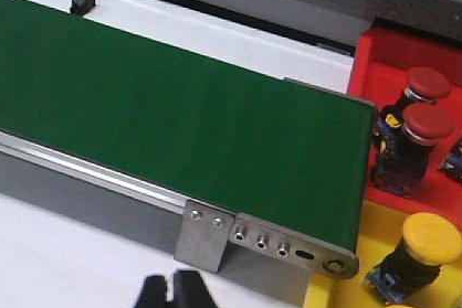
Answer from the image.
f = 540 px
When adding a border on one side to centre the red button near (428,83), which side gets the border, right or left?
right

If one arm comes in from the left edge of the photo and another from the right, which arm is nearer to the red button near (428,83), right or left?
right

